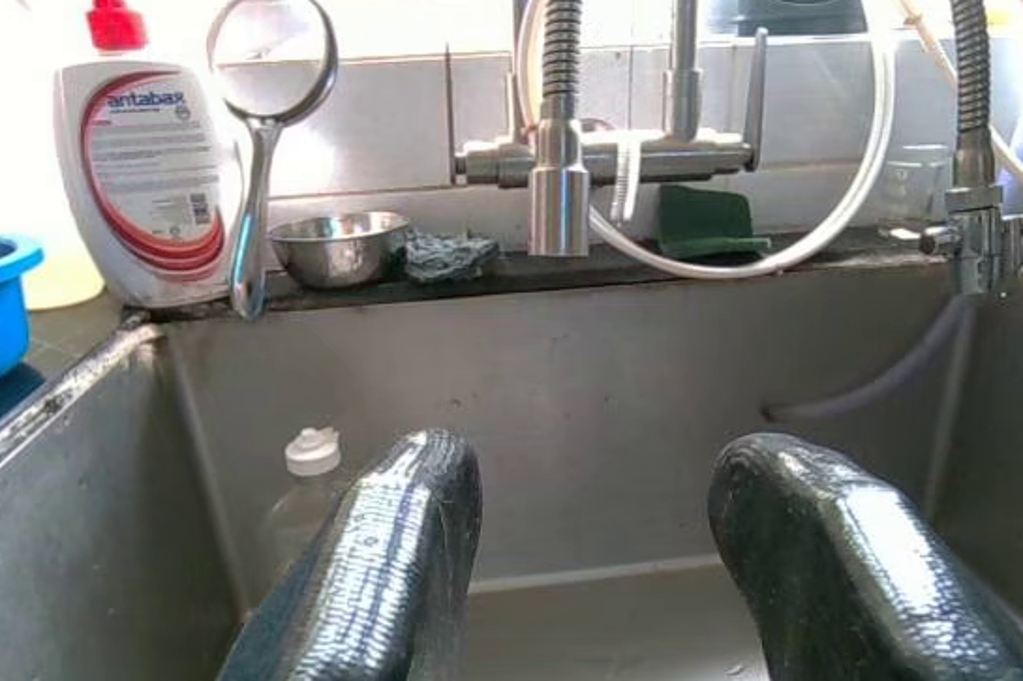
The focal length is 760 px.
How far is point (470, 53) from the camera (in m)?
0.457
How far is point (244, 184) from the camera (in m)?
0.435
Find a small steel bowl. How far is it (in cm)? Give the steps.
Position in the image: (329, 252)
Edges: (279, 257), (404, 244)
Apparent size = √((404 − 279)² + (257 − 244)²) = 126 px
True size ≈ 7.3 cm
Distance from the camera = focal length × true size ÷ apparent size = 760 × 7.3 ÷ 126 = 44.0 cm
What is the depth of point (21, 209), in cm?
41.7
